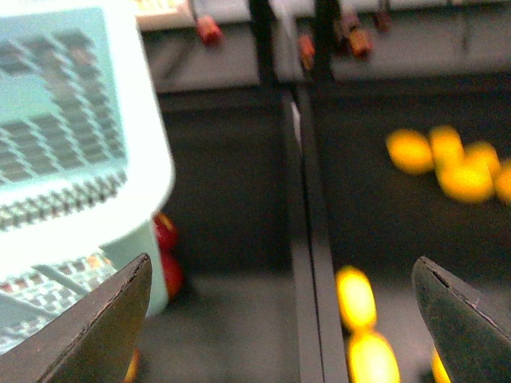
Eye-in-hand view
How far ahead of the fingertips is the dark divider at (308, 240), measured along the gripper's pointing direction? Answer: approximately 0.34 m
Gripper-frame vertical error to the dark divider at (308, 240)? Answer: 0.26 m down
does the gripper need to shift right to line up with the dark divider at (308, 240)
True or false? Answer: true
